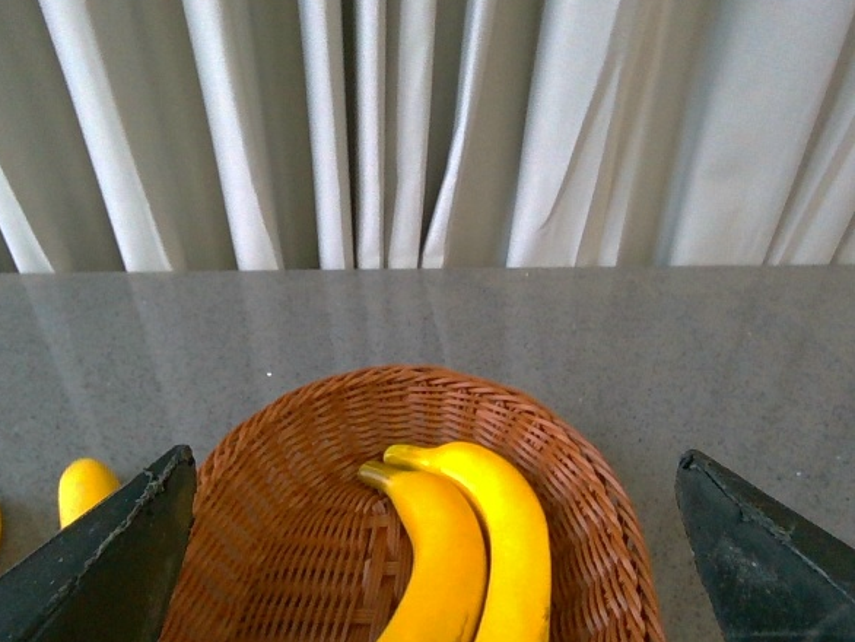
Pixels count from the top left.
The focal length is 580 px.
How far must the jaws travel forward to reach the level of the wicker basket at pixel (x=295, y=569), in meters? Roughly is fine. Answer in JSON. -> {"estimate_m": 0.14}
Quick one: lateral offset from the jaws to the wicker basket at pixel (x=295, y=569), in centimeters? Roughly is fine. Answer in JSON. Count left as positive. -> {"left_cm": 6}
